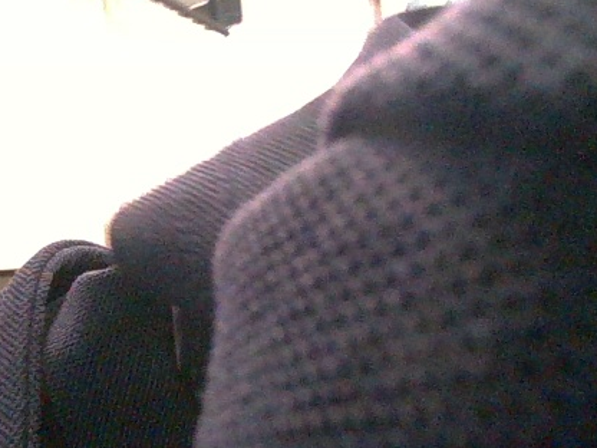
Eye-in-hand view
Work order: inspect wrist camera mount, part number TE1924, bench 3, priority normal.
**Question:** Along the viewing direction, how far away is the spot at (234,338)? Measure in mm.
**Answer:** 60 millimeters.

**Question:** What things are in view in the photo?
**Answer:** Dark textured fabric, a dark strap or fold, and a small dark object at the top

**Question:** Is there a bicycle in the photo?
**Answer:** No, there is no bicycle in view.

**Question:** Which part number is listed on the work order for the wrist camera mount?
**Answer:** The part number listed is TE1924.

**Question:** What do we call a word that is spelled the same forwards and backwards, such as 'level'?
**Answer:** It is called a palindrome.

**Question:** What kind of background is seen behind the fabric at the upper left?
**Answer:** A bright, overexposed pale area

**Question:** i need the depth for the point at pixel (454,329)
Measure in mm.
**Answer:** 50 millimeters.

